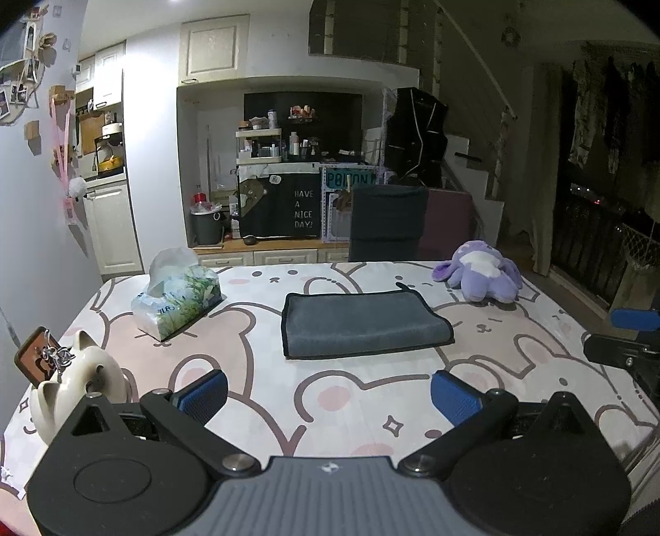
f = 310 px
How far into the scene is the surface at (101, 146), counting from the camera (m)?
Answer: It's roughly 1.818 meters from the lens.
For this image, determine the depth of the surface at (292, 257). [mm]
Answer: The camera is 2329 millimeters from the surface at (292, 257).
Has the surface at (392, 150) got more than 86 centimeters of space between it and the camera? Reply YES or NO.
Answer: YES
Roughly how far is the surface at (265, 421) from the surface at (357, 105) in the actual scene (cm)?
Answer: They're about 254.8 centimeters apart.
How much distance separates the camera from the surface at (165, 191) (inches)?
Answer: 75.2 inches or so.
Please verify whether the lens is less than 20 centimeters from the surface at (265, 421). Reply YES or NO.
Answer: NO
